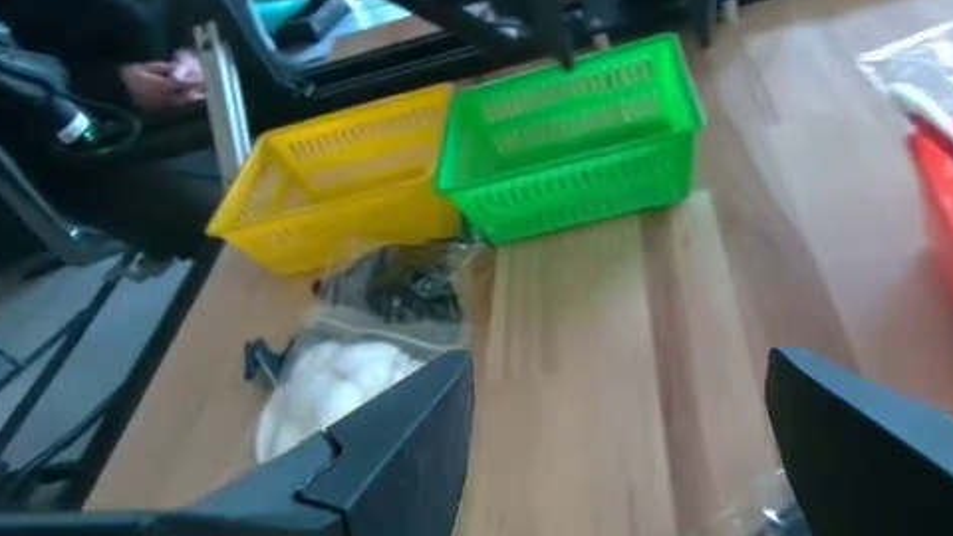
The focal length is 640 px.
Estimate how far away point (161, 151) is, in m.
0.626
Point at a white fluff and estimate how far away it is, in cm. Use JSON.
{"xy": [340, 372], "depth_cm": 31.6}
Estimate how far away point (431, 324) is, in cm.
34.4
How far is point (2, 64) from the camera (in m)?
0.558
